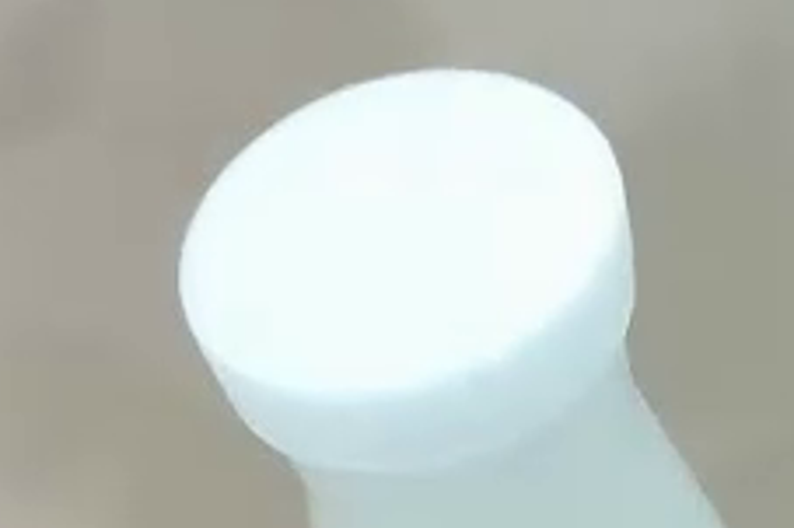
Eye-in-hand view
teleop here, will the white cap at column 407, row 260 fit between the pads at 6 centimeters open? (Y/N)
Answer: Y
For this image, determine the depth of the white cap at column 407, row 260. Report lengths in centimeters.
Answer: Somewhere near 13.1 centimeters.
